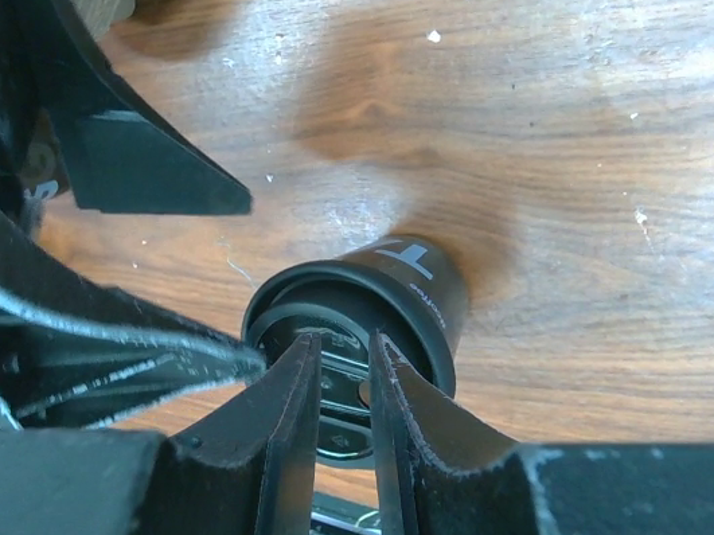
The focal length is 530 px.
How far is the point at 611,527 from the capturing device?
0.030 meters

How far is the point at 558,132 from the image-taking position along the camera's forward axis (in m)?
0.234

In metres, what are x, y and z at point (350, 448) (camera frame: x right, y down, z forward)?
(-0.003, 0.069, 0.202)

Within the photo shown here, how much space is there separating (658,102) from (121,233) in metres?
0.327

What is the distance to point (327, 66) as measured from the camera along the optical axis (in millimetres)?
268

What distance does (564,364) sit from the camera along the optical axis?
0.266 m

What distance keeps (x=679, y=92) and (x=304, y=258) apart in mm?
198

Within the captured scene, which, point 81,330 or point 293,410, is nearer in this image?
point 293,410

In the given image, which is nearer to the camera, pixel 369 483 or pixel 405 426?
pixel 405 426

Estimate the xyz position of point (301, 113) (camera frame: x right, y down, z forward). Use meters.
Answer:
(-0.029, -0.082, 0.282)

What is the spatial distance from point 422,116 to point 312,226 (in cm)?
8.8

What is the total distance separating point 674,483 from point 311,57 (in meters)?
0.270

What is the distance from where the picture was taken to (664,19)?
206mm

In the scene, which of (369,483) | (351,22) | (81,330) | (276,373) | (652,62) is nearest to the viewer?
(276,373)

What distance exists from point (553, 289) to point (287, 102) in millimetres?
167

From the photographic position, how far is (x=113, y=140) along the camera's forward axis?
0.683ft

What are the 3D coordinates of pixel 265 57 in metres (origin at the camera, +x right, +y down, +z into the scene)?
(-0.049, -0.112, 0.281)

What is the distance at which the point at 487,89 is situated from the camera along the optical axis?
24.1cm

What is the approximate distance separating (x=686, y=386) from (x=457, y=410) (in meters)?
0.210

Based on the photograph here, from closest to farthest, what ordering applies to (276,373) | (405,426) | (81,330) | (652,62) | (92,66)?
1. (405,426)
2. (276,373)
3. (81,330)
4. (92,66)
5. (652,62)

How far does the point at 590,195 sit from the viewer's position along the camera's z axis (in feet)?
0.777

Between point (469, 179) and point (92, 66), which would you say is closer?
point (92, 66)

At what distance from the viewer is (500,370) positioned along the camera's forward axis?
0.281 metres
